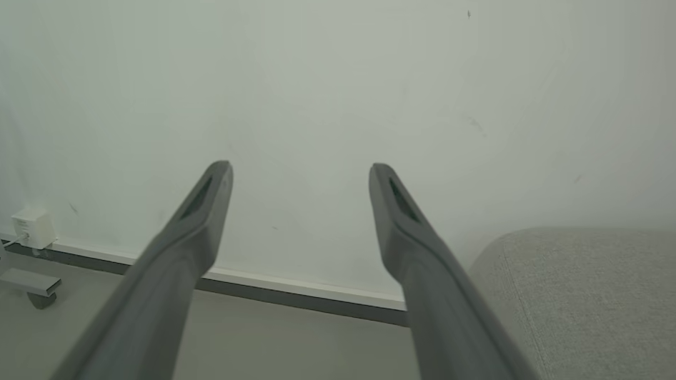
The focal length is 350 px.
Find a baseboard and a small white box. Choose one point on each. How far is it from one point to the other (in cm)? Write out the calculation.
Baseboard: at (314, 289), depth ≈ 74.3 cm
Small white box: at (31, 220), depth ≈ 88.4 cm
Difference across the image ≈ 73.5 cm
Depth difference = 88.4 − 74.3 = 14.1 cm
Distance = √(difference across the image² + depth difference²) = √(73.5² + 14.1²) = 74.8 cm
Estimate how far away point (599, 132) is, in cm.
49.6
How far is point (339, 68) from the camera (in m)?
0.573
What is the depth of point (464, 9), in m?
0.492
